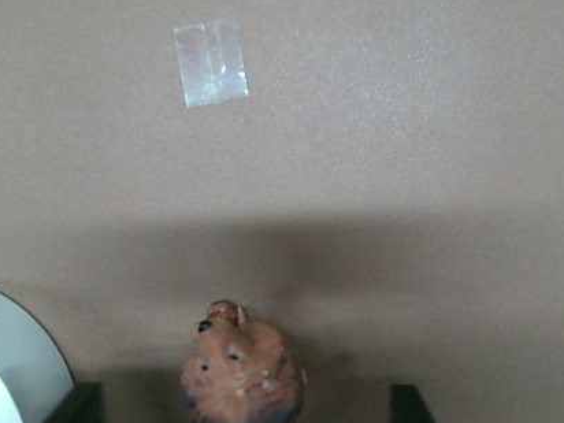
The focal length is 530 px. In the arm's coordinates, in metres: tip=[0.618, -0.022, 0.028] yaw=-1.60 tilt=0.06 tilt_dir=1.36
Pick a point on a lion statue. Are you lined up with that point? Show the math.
Lion statue: pixel (240, 412)
Where the gripper would land: (247, 399)
Offset right in the picture ≈ 0.001 m
Offset up in the picture ≈ 0.006 m (measured parallel to the ground, though from here the point appears below the landing spot)
Picture right, in the arm's axes = (cos(yaw), sin(yaw)) = (cos(-1.60), sin(-1.60)) = (-0.029, -1.000)
Picture up, in the arm's axes = (-sin(yaw), cos(yaw)) = (1.000, -0.029)
Move = offset right * picture right + offset up * picture up = 0.001 * (-0.029, -1.000) + 0.006 * (1.000, -0.029) = (0.006, -0.001) m
Goal = tip + move = (0.618, -0.022) + (0.006, -0.001) = (0.624, -0.023) m
Distance to move = sqrt(0.006^2 + (-0.001)^2) = 0.006 m
Lined up (within 0.02 m)? 0.006 < 0.02, so yes
